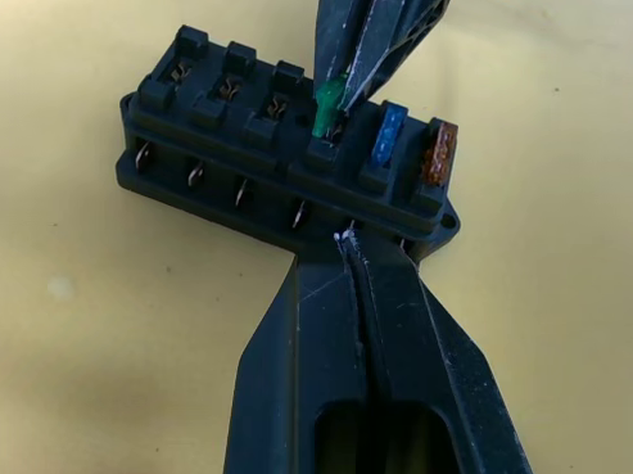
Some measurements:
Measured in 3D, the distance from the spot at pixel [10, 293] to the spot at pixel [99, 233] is 1.1 inches.
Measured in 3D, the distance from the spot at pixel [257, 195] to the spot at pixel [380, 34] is 2.2 inches.
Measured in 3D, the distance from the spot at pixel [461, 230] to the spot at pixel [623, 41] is 6.1 inches.
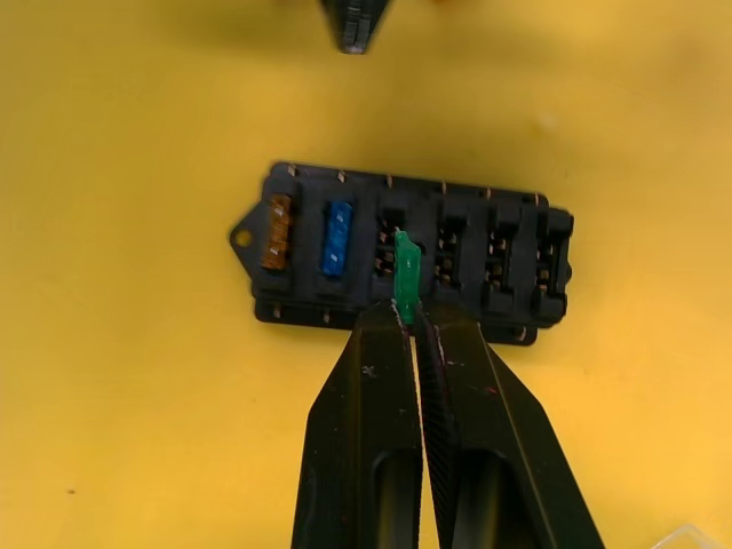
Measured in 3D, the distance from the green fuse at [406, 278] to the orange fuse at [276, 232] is 1.7 inches.
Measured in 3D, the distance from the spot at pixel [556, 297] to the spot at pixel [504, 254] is 0.8 inches.
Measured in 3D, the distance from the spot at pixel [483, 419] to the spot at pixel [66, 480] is 5.6 inches.
